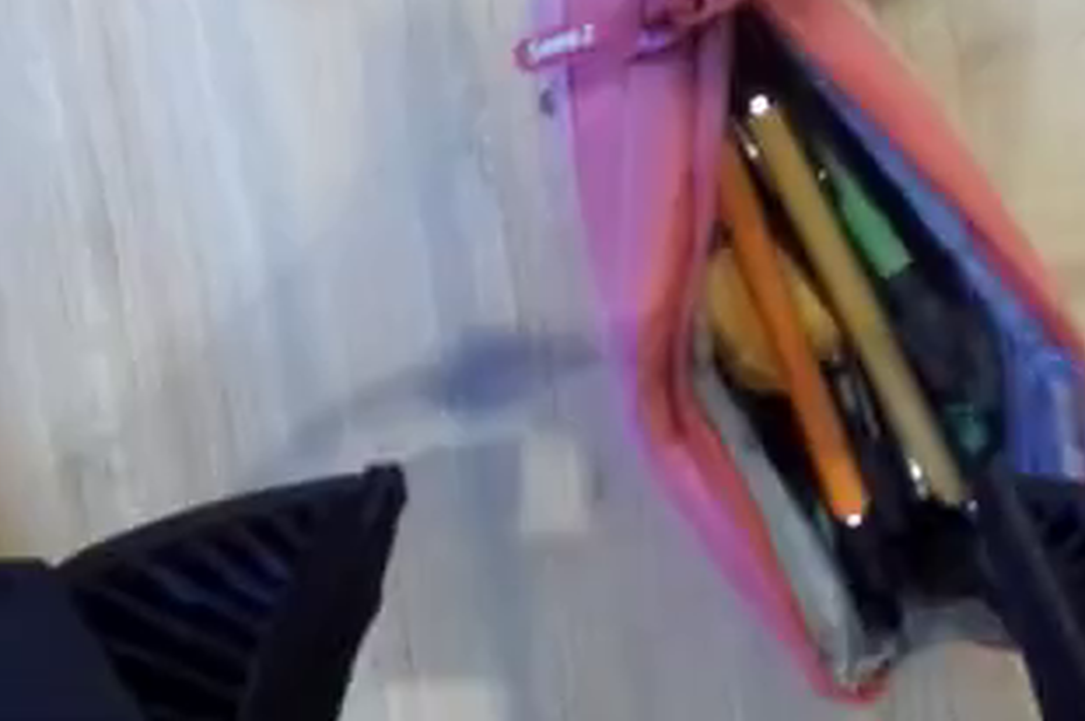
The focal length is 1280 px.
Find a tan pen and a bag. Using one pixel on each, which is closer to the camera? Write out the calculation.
Tan pen: pixel (848, 292), depth ≈ 33.0 cm
Bag: pixel (708, 50), depth ≈ 27.8 cm
Comparison: 27.8 < 33.0
Answer: bag
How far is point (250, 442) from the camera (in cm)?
37.2
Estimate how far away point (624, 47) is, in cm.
28.8
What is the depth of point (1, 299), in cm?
36.6
